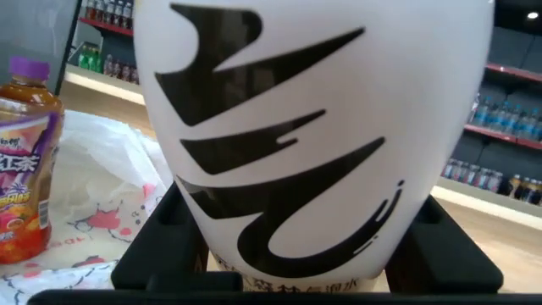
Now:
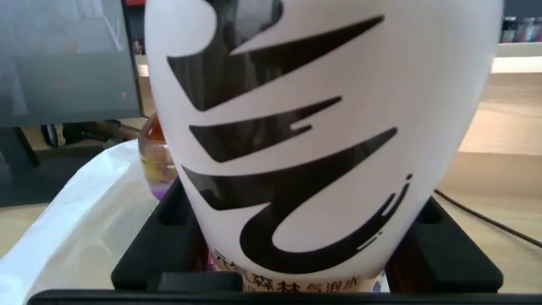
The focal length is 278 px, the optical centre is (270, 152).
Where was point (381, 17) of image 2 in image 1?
moved
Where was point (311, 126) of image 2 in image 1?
moved
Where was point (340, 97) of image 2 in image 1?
moved
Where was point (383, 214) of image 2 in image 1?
on the gripper
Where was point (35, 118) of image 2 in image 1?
out of view
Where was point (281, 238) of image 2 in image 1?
moved
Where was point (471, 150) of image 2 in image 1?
hidden
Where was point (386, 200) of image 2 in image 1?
on the gripper
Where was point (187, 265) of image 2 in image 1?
on the gripper
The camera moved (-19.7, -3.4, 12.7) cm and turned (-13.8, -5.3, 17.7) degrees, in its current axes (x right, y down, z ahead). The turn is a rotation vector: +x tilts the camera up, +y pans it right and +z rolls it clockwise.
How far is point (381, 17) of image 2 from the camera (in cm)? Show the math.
In image 1: it moved, so can't triangulate
Depth ≈ 4.3 cm
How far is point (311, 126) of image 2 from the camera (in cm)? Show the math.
In image 1: it moved, so can't triangulate
Depth ≈ 5.1 cm
